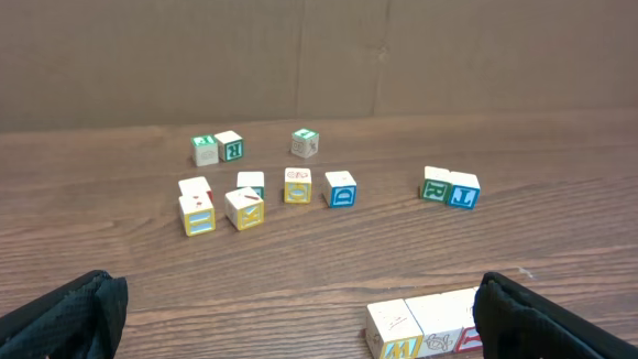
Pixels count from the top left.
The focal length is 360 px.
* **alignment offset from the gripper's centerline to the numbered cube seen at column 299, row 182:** Right: 14 mm, then down: 125 mm
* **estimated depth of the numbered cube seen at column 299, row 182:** 409 mm
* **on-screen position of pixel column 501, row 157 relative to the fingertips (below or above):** Above
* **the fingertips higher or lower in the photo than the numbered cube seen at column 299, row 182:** Lower
